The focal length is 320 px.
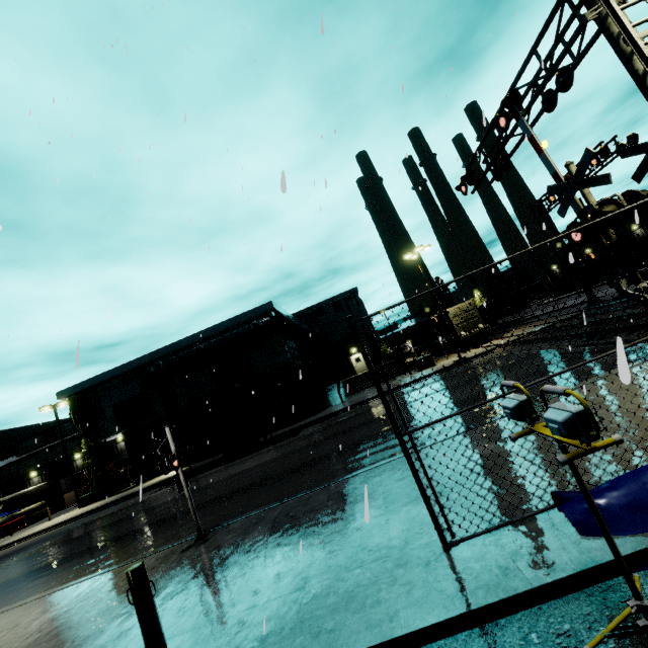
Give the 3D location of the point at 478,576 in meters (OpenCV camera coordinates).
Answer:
(1.59, 2.60, 3.34)

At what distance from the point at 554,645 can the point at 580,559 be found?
840 mm

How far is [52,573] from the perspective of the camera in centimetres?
1163

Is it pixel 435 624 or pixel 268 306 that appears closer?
pixel 435 624

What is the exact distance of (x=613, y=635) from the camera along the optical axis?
241 centimetres

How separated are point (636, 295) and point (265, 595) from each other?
9693 millimetres

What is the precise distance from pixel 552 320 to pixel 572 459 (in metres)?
27.9

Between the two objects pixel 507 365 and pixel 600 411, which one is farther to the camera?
pixel 507 365

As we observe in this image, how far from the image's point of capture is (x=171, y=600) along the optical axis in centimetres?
546

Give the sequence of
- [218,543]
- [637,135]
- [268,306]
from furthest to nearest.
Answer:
[268,306] > [637,135] > [218,543]

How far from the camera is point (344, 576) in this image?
166 inches

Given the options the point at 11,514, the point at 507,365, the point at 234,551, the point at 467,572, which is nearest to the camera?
the point at 467,572

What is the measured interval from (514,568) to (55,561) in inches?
712

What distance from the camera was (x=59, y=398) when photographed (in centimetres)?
3000

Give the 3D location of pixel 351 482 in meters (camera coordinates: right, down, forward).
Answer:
(0.65, 3.72, 7.60)

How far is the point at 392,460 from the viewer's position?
26.1 feet

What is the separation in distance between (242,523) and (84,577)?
4.84 metres

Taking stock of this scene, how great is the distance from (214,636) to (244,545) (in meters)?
2.48

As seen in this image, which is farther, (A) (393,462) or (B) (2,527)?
(B) (2,527)

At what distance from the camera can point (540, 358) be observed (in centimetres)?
1417

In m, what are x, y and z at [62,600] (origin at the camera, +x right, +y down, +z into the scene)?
(-6.14, 6.50, 7.61)

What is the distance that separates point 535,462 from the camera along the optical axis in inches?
202

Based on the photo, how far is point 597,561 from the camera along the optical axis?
2.96m
